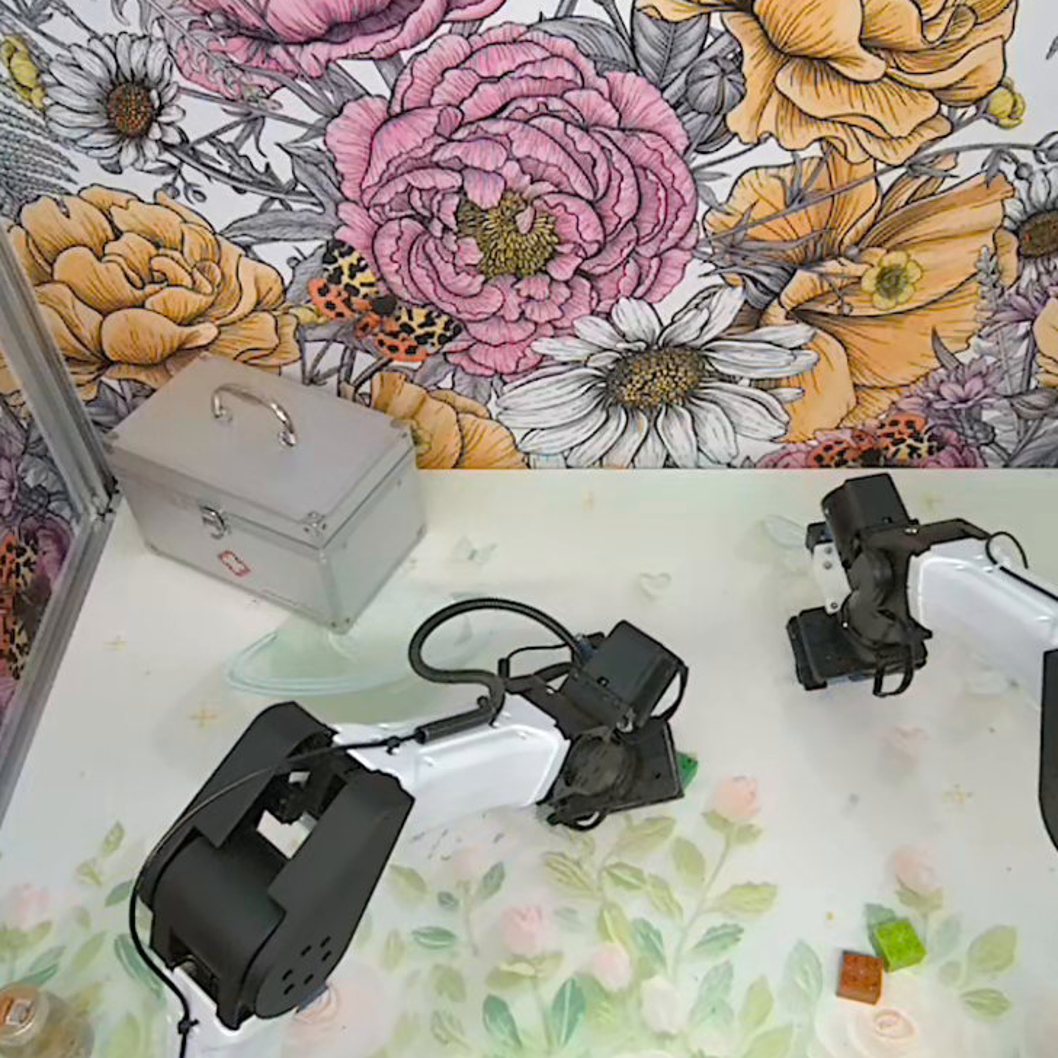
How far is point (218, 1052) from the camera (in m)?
0.558
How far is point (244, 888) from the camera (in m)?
0.528
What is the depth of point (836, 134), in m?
0.971
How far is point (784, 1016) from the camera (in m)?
0.868
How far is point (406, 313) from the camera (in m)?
1.105
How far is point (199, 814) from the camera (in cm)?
54.4
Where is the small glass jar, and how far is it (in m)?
(48, 1038), 0.807 m
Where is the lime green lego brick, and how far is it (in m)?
(898, 942), 0.889 m
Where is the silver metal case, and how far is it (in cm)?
(294, 487), 103.2 cm
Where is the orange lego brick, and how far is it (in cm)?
(859, 978), 86.7 cm
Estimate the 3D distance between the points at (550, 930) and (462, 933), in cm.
7.2
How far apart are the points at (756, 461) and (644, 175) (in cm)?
39.2
